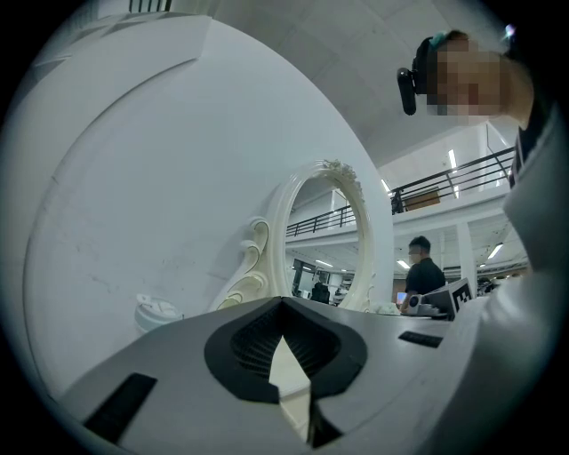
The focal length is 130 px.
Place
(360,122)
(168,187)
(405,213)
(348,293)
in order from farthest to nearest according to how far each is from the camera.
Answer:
1. (360,122)
2. (405,213)
3. (348,293)
4. (168,187)

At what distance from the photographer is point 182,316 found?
0.633 ft

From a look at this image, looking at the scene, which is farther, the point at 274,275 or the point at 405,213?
the point at 405,213

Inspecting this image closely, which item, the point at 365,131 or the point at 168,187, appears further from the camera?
the point at 365,131

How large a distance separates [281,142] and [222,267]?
1.691ft

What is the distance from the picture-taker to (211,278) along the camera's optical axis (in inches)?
11.58

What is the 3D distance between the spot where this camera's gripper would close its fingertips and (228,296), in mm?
214

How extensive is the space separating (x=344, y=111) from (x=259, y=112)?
458.7 cm

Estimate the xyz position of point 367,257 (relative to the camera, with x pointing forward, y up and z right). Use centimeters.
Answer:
(58.8, -14.9, 40.6)

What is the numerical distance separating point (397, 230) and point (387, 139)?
3025 mm

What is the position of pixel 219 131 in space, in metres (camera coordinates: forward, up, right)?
(0.371, 0.326, -0.223)

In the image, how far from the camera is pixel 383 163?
12.296ft

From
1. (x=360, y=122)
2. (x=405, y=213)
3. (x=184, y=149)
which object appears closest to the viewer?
(x=184, y=149)

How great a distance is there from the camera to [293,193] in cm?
39.5

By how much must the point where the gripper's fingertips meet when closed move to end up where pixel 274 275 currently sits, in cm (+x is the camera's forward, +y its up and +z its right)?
(19.9, -6.2, -3.3)

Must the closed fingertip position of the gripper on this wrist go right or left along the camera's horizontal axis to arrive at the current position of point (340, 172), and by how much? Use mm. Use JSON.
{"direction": "right", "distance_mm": 239}

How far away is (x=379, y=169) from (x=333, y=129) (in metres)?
4.693

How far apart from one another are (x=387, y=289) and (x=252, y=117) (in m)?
1.304

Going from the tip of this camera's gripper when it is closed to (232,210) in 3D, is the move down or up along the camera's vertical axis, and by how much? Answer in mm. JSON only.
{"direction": "up", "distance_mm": 100}

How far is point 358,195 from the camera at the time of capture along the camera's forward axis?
1.993 ft

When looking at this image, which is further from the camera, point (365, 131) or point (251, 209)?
point (365, 131)

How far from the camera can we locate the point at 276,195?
1.293 feet

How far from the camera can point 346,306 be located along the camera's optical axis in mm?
467

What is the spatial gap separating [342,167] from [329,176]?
0.082 meters

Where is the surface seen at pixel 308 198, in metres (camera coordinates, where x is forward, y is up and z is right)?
(0.507, 0.110, 0.093)

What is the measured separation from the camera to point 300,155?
1.798 feet

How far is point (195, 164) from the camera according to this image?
0.318m
